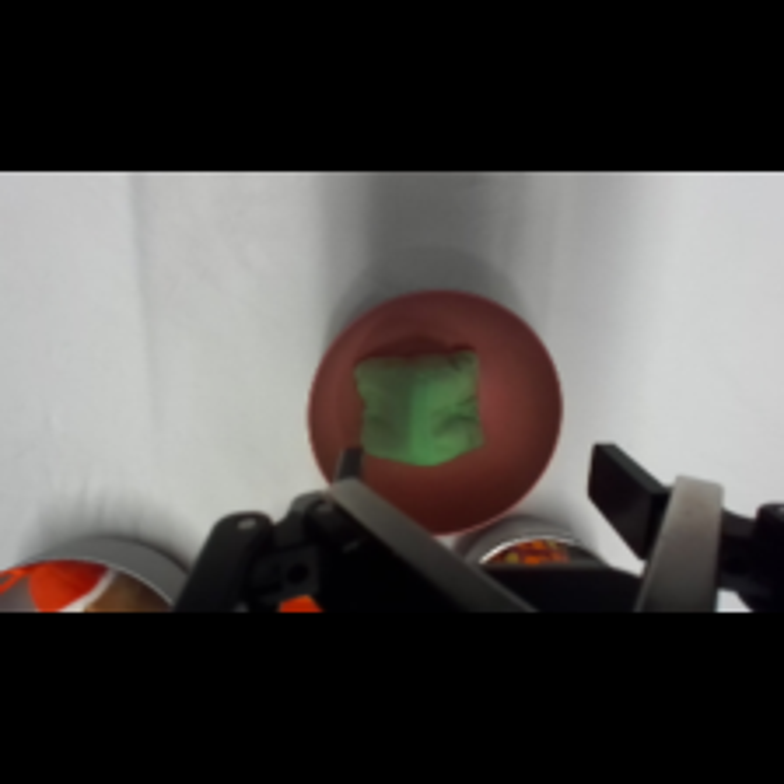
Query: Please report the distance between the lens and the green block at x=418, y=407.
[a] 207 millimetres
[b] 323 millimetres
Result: [b] 323 millimetres
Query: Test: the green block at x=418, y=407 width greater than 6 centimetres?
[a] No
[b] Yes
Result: [b] Yes
